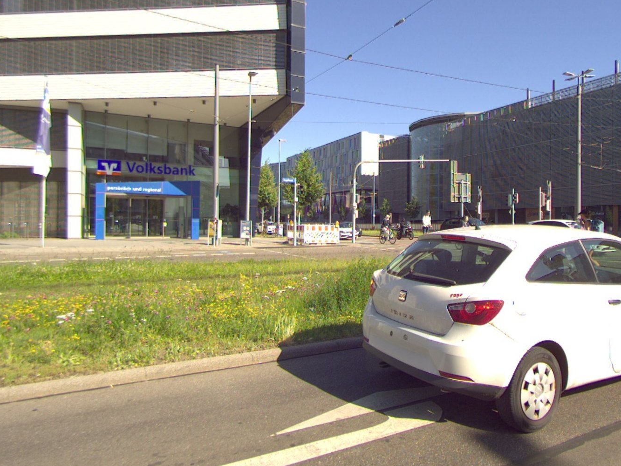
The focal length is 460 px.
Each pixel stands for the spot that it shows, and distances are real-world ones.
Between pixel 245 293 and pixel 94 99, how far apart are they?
26836mm

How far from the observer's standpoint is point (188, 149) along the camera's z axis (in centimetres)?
3538

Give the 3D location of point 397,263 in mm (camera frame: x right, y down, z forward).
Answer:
(751, 254, 3897)

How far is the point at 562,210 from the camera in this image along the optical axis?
7330 cm

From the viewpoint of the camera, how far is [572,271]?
353 cm

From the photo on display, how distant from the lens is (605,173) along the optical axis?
6644 centimetres

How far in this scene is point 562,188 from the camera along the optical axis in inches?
2884

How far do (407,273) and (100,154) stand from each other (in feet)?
107

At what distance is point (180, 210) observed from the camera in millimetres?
36041

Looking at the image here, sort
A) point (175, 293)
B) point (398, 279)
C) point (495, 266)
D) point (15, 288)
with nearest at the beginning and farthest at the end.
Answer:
point (495, 266) < point (398, 279) < point (175, 293) < point (15, 288)

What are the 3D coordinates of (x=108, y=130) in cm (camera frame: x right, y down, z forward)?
(-1383, -679, 3257)

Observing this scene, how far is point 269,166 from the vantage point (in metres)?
47.5

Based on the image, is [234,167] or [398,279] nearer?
[398,279]

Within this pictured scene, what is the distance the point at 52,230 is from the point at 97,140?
6491 mm

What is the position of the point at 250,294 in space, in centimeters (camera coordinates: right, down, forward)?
(-97, 98, 774)

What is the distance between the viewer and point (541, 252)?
3537 millimetres

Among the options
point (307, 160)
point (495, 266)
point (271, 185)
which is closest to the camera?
point (495, 266)

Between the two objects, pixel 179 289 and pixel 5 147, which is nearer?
pixel 179 289

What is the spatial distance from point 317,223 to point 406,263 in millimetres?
21940

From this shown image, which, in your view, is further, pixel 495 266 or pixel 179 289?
pixel 179 289

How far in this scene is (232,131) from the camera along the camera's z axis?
36049mm

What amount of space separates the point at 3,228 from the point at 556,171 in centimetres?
7552

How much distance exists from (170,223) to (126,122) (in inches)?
342
